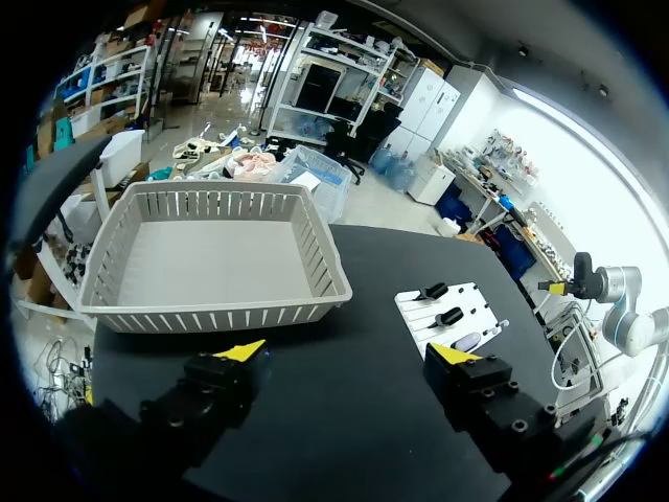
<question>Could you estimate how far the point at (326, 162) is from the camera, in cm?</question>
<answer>around 80.9 centimeters</answer>
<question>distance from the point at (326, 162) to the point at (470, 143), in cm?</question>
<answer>around 365.4 centimeters</answer>
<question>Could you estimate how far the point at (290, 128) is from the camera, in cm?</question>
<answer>around 261.4 centimeters</answer>
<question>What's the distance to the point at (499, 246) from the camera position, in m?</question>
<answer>around 2.439 meters</answer>
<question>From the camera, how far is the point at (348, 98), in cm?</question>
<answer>around 265.9 centimeters</answer>
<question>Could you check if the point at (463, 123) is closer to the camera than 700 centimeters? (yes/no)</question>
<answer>yes</answer>
